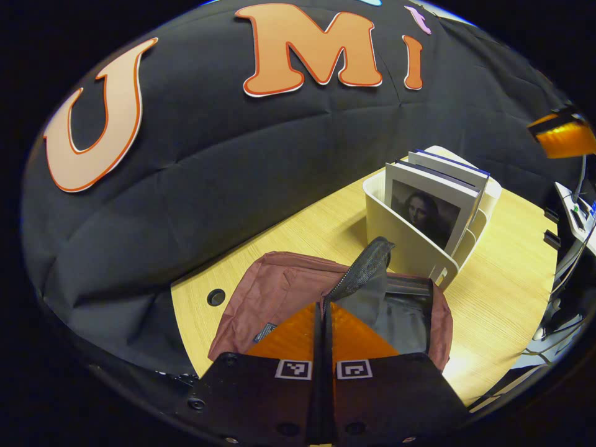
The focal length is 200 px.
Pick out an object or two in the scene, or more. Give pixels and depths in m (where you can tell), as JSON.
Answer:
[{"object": "small tag", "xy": [262, 332]}, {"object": "wooden table", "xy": [503, 310]}, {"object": "white bookshelf", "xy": [410, 248], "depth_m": 0.305}, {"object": "schoolbag", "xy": [280, 292], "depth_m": 0.331}]

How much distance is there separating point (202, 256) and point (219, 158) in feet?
0.97

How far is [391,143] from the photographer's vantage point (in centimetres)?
60.9

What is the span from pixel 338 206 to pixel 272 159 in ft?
0.96

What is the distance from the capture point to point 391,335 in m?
0.24

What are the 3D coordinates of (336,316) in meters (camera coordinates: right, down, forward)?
(0.024, 0.068, 0.113)

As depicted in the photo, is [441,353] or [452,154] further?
[452,154]

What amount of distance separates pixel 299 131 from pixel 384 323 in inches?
17.95

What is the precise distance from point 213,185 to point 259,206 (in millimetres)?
142

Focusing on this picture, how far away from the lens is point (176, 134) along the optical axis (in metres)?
0.25

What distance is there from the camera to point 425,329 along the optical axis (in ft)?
0.77

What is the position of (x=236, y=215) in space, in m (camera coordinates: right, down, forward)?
(-0.145, -0.021, 0.455)

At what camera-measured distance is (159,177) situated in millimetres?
277

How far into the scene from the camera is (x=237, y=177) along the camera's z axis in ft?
1.25

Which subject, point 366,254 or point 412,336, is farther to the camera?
point 412,336

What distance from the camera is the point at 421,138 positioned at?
681mm

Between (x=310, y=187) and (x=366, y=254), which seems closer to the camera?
(x=366, y=254)

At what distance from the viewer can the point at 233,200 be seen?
418mm
